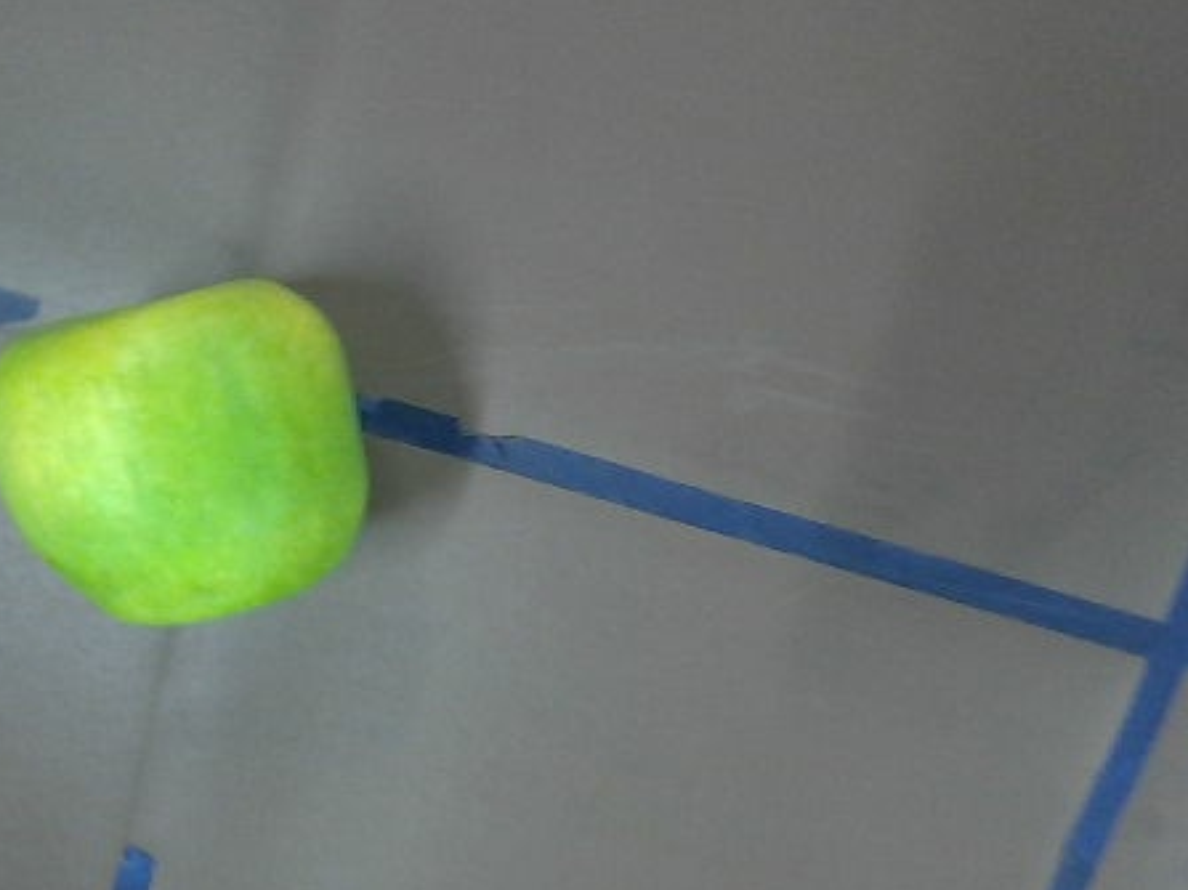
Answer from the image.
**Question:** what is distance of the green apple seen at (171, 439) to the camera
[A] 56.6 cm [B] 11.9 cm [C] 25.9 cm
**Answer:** [C] 25.9 cm

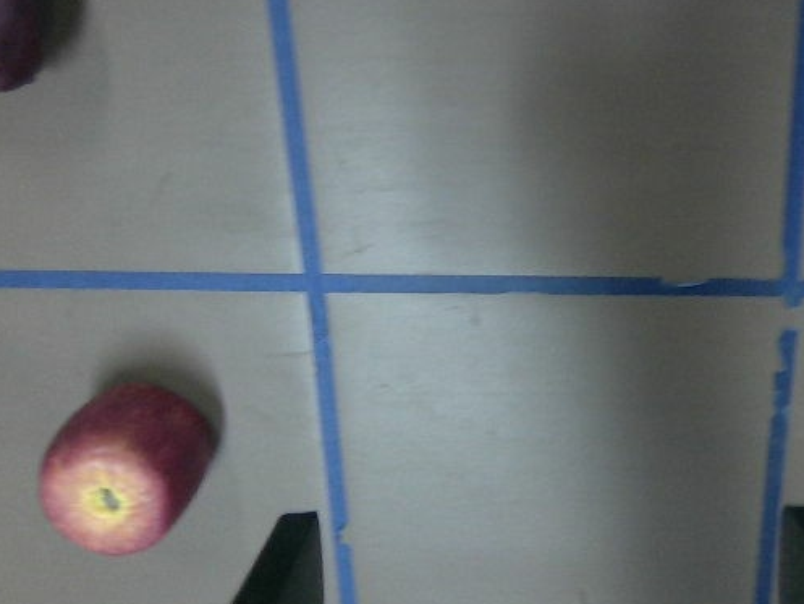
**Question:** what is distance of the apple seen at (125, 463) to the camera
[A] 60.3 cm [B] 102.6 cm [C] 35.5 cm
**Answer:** [C] 35.5 cm

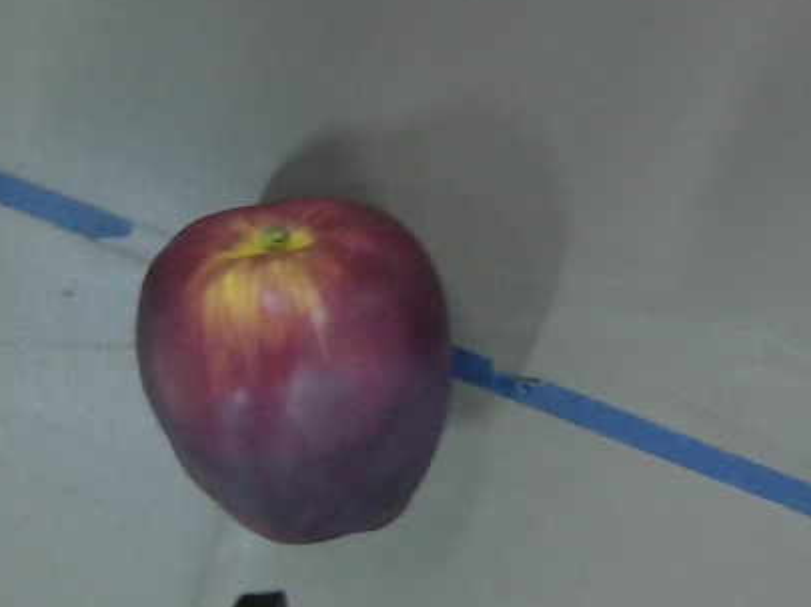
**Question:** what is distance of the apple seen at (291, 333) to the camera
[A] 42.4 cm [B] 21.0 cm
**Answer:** [B] 21.0 cm

